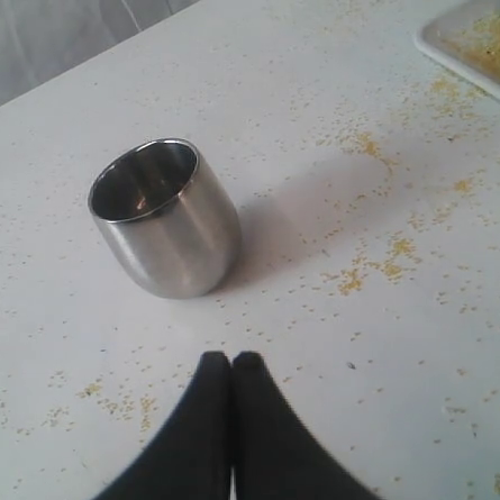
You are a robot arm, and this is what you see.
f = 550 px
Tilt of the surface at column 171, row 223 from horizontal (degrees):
85 deg
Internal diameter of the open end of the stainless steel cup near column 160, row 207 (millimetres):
61 mm
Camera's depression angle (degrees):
42 deg
